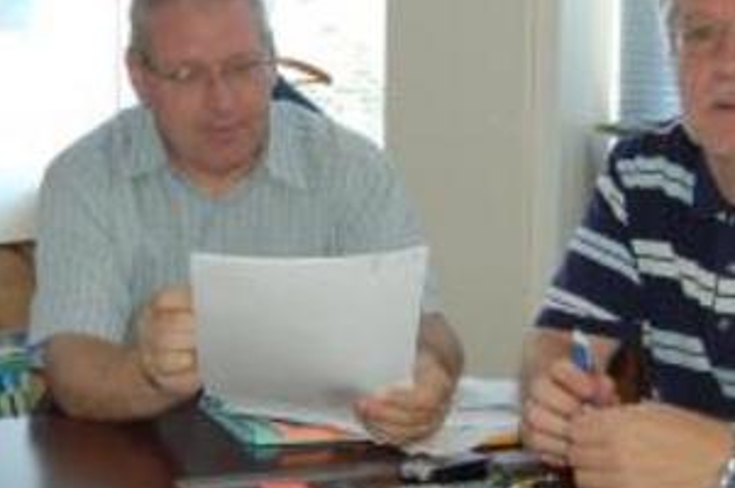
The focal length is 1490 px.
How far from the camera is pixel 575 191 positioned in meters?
3.38

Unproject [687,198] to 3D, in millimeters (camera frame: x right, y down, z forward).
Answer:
(379, -54, 1809)

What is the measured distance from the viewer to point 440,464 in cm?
143

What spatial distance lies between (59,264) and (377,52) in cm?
239

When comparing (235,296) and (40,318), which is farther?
(40,318)

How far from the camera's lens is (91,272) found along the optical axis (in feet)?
6.36

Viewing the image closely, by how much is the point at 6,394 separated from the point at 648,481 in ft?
7.27

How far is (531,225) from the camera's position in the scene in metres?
3.37

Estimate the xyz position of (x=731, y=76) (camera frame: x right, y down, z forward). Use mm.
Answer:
(397, -183, 1668)

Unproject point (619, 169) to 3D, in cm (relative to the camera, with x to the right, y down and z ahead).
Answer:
(31, -9, 189)

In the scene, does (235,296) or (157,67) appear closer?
(235,296)

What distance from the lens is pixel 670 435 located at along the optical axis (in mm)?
1252

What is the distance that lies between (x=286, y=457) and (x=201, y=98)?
0.68m

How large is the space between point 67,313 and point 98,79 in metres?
3.06

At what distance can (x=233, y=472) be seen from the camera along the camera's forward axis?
4.72 feet

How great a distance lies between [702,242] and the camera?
178cm

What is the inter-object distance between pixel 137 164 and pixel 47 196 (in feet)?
0.45

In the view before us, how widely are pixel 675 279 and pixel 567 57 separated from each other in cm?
159

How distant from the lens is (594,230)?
189cm

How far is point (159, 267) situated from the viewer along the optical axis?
6.81ft
